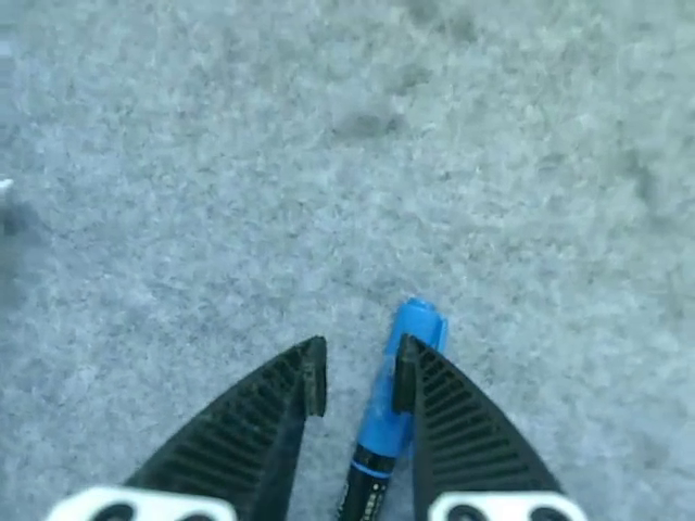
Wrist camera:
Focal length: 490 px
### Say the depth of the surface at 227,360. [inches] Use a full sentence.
Relative to the camera, the surface at 227,360 sits at a depth of 5.9 in.

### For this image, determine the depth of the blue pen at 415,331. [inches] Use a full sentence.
The blue pen at 415,331 sits 5.3 in from the camera.

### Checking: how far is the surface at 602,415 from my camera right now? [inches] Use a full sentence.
From where the picture was taken, the surface at 602,415 is about 4.9 in away.

